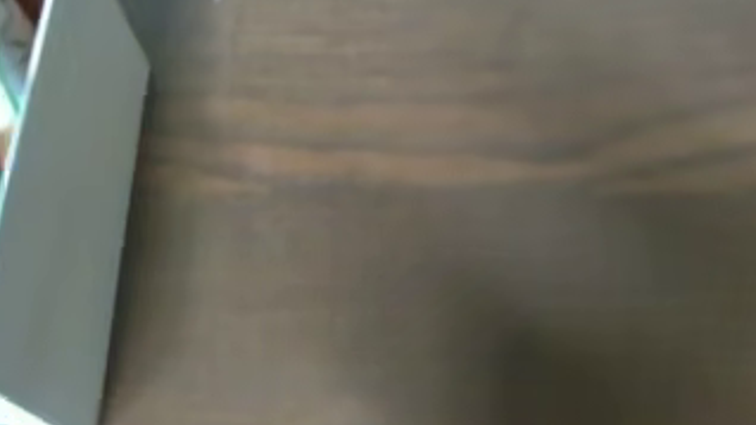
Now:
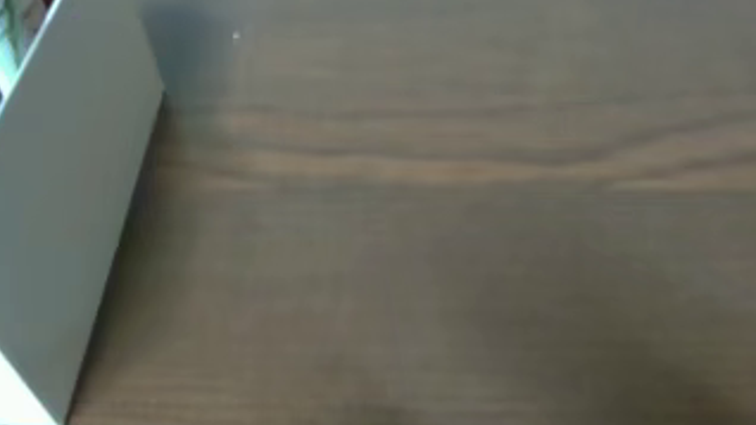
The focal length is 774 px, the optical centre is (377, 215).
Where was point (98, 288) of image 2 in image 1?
[109, 307]
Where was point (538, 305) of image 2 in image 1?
[523, 318]
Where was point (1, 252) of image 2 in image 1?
[23, 332]
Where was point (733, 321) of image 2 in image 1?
[701, 335]
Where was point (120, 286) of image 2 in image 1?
[129, 300]
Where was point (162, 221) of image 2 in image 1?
[162, 227]
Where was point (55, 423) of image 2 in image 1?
out of view
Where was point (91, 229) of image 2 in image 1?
[97, 255]
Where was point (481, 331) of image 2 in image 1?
[470, 347]
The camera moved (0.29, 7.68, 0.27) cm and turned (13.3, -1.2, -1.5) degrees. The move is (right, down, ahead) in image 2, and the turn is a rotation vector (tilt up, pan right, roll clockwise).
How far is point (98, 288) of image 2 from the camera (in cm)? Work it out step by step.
Same point in image 1: (109, 307)
Lens distortion: small
Corrected for the turn = (109, 307) rotated by (-13.3, 1.2, 1.5) degrees = (108, 489)
Shift in y = 489 - 288 = 201 px
Pixels from centre = 489 - 215 = 274 px
Depth = (focal length * move down - pixels from centre * move ahead) / shift = (774 * 7.68 - 274 * 0.27) / 201 = (5944.32 - 73.98) / 201 = 5870.34 / 201 = 29.2 cm
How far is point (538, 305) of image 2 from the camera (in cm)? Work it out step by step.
Same point in image 1: (523, 318)
Lens distortion: small
Corrected for the turn = (523, 318) rotated by (-13.3, 1.2, 1.5) degrees = (544, 516)
Shift in y = 516 - 305 = 211 px
Pixels from centre = 516 - 215 = 301 px
Depth = (focal length * move down - pixels from centre * move ahead) / shift = (774 * 7.68 - 301 * 0.27) / 211 = (5944.32 - 81.27) / 211 = 5863.05 / 211 = 27.8 cm
